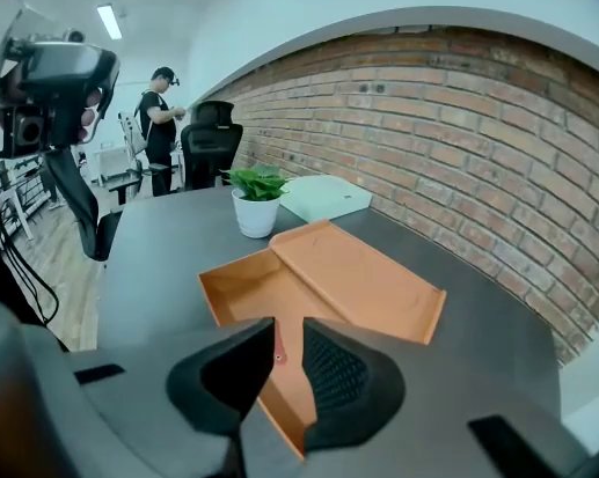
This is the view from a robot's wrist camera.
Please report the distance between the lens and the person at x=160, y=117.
The estimated depth of the person at x=160, y=117 from the camera is 1075 millimeters.

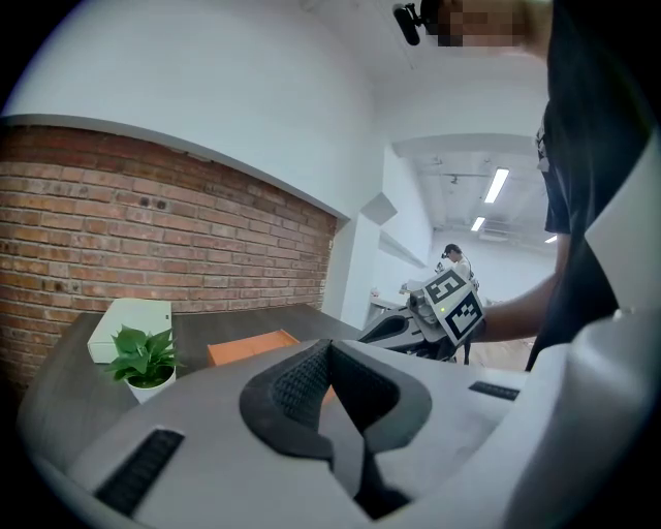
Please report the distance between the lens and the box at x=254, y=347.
The estimated depth of the box at x=254, y=347 from the camera is 389 millimeters.

